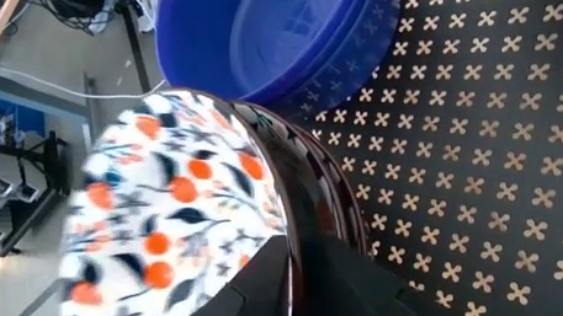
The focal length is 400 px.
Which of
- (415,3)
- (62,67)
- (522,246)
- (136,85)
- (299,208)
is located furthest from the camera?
(62,67)

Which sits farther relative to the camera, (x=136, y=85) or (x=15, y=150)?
(x=15, y=150)

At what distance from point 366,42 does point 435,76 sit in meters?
0.032

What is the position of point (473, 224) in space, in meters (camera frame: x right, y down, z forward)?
(0.068, 0.024, 0.141)

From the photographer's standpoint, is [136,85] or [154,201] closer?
[154,201]

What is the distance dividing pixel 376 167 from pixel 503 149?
0.157 feet

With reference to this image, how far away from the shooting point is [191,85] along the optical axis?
0.670ft

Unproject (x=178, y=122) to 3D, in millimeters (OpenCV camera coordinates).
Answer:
(-34, -12, 132)

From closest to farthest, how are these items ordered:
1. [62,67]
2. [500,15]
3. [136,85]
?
[500,15]
[136,85]
[62,67]

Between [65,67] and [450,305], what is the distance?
3386 mm

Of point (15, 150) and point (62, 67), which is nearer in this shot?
point (15, 150)

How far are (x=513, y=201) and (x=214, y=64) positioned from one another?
0.160m

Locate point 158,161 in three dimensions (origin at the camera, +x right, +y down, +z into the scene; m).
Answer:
(-0.044, 0.001, 0.142)

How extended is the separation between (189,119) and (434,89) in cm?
9.8

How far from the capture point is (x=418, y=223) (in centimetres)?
15.3

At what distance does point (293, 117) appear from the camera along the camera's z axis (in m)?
0.175

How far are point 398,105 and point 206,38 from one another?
117 millimetres

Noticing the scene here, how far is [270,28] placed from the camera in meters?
0.226

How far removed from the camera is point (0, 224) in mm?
2684

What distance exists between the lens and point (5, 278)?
297.4cm

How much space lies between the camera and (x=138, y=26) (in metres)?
2.483

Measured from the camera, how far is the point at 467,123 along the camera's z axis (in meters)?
0.151

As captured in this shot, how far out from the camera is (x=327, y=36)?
5.52 inches
